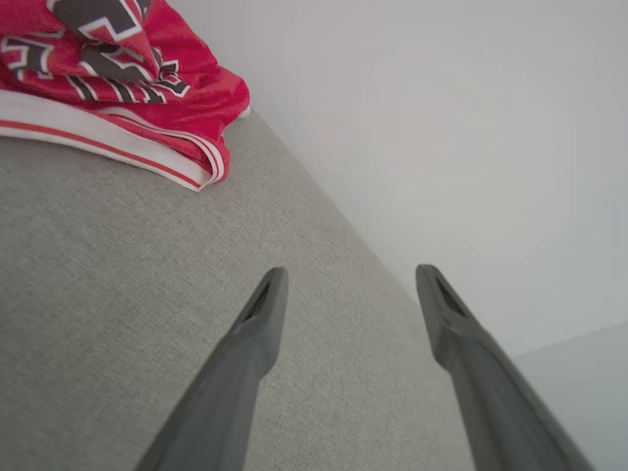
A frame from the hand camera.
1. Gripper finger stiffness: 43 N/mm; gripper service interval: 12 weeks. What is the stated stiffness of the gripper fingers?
43 N/mm
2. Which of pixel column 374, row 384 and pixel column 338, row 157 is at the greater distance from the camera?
pixel column 338, row 157
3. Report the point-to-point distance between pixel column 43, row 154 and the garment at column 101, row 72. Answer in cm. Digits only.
5.7
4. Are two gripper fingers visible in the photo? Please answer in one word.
Yes
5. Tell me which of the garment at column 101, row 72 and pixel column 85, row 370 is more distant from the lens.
garment at column 101, row 72
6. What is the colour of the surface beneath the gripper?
The surface beneath the gripper is grey.
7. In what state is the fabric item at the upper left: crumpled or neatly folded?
Crumpled
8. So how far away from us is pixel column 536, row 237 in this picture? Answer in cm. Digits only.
57.9
